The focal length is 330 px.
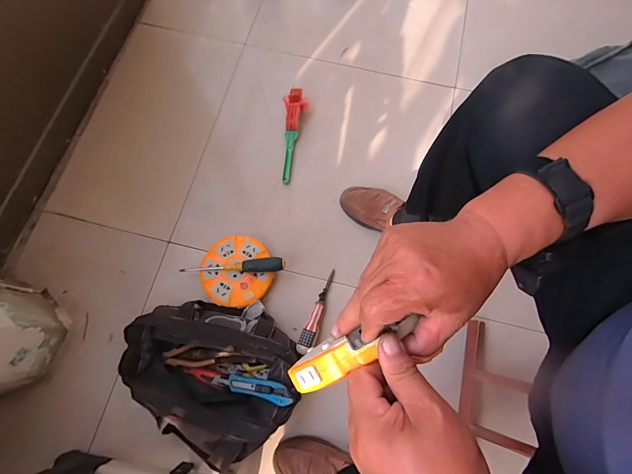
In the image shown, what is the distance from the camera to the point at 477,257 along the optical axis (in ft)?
0.798

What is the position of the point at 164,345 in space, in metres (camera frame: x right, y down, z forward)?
(-0.300, 0.215, 0.654)

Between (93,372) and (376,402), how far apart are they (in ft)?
2.229

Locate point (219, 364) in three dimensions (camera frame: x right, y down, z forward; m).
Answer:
(-0.192, 0.255, 0.662)

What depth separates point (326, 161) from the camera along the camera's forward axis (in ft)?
2.710

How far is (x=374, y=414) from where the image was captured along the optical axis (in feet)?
0.745

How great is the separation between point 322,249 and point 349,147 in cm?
27.8

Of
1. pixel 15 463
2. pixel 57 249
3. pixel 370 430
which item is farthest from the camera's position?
pixel 57 249

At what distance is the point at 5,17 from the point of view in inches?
23.72

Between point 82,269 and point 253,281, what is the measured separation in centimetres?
38.0

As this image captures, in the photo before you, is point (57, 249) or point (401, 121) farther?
point (401, 121)

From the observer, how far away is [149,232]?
0.763m

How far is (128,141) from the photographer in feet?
2.874

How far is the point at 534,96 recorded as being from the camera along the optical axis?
311 mm

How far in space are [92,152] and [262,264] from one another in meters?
0.548

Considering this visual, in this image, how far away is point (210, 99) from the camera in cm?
87.9

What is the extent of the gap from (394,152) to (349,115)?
0.152 m

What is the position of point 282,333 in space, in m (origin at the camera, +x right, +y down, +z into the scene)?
(-0.068, 0.197, 0.674)

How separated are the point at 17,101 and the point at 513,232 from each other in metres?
0.885

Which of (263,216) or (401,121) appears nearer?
(263,216)

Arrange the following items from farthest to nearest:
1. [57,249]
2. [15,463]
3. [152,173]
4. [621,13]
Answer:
[621,13]
[152,173]
[57,249]
[15,463]

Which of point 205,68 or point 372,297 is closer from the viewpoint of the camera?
point 372,297

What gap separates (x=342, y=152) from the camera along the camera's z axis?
83.5cm
